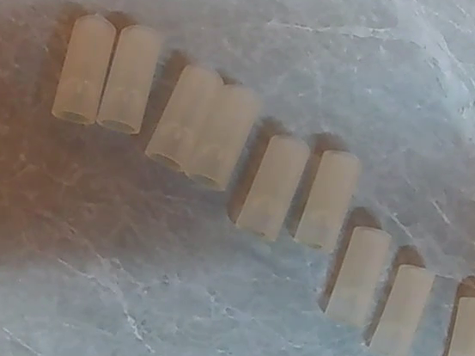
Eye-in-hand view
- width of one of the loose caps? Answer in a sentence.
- The estimated width of one of the loose caps is 17 mm.
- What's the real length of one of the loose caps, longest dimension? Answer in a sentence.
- The maximum extent of the loose caps is roughly 38 mm.
